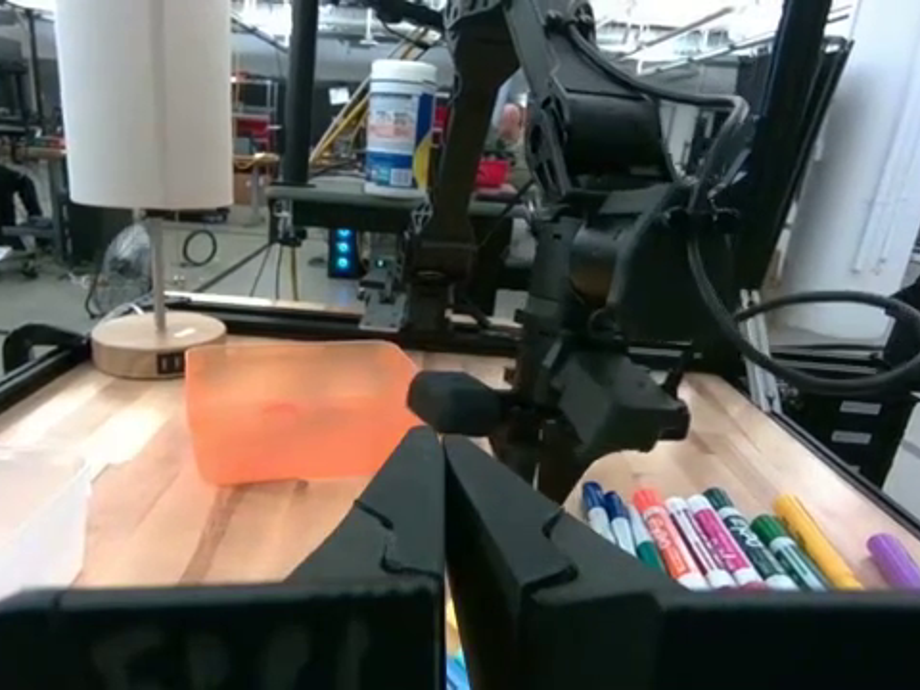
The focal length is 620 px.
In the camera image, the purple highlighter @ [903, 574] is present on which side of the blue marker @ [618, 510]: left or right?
right

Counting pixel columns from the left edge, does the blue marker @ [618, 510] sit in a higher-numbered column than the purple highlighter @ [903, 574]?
no

